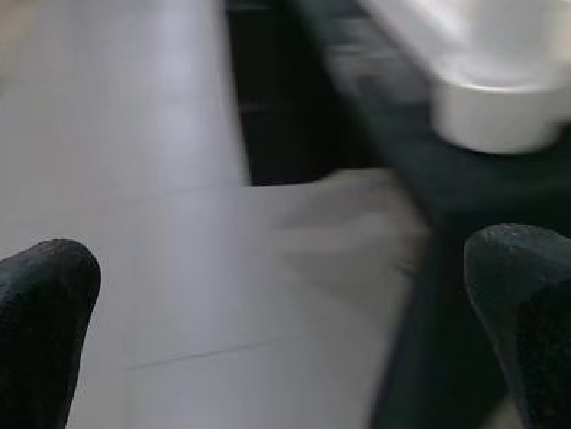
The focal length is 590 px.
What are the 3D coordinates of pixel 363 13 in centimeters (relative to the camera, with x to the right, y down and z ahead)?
(6.4, -16.6, 48.9)

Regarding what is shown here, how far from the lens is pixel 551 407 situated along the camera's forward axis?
0.08 meters

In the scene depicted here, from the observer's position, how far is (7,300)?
0.07 metres

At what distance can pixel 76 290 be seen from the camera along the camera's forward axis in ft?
0.29

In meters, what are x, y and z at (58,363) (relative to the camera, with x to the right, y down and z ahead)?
(-0.032, 0.021, 0.083)

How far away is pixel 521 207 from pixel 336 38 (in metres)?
0.23

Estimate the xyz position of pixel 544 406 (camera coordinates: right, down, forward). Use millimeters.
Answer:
(35, 26, 85)

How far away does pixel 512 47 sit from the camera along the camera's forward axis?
10.69 inches

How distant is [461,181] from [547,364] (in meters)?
0.22

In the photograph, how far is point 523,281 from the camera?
89 mm

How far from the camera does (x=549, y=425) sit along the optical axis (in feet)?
0.28

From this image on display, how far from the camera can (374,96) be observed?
37.2 centimetres

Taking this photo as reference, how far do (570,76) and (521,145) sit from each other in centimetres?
4.6

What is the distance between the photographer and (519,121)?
0.28 metres

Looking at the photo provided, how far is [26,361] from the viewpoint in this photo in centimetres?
7.4
